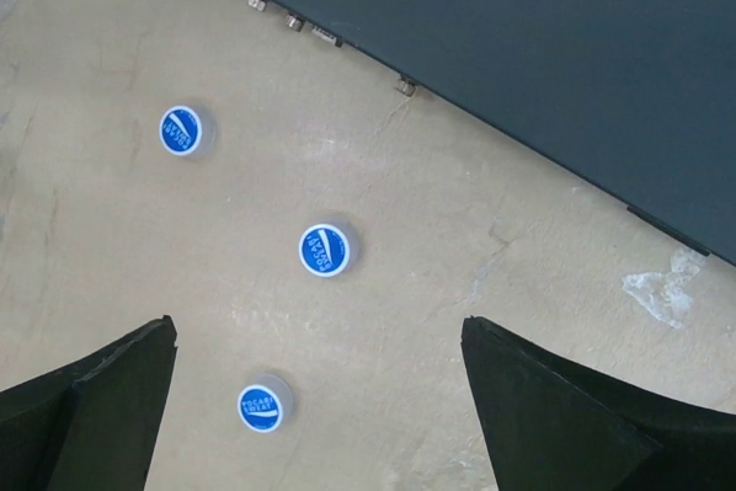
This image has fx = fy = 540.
Pick the item nearer the photo's left edge: the blue-topped white cap at (326, 250) or the blue cap at (181, 128)? the blue cap
A sideways reach starts at the blue-topped white cap at (326, 250) and ends at the blue cap at (181, 128). Which image direction is that, right or left? left
Scanning upward from the bottom edge of the image, which of the blue-topped white cap at (326, 250) or the blue cap at (181, 128) do you hit last? the blue cap
